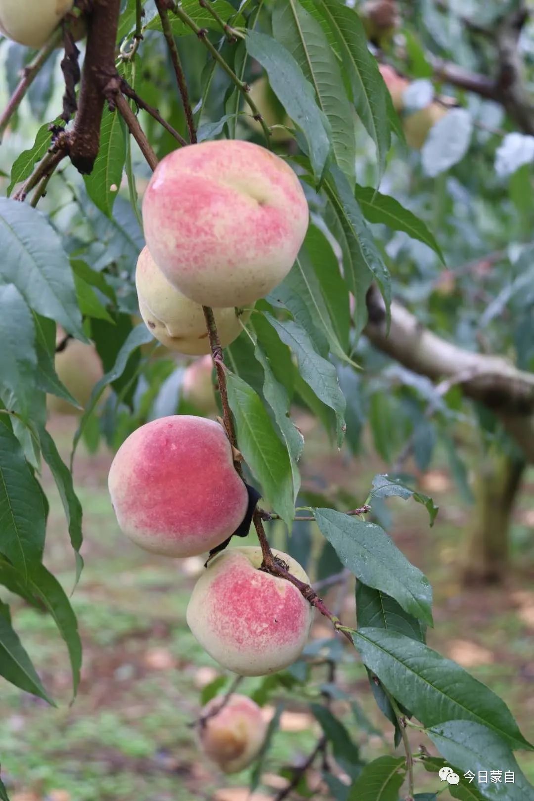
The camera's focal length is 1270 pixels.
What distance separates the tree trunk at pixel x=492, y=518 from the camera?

252.1 centimeters.

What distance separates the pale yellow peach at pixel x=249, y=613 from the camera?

59.4 centimeters.

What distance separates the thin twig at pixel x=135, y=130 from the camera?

59.3 centimeters.

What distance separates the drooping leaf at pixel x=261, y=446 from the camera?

59.0 centimeters.

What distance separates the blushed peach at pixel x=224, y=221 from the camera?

54.1 centimeters.

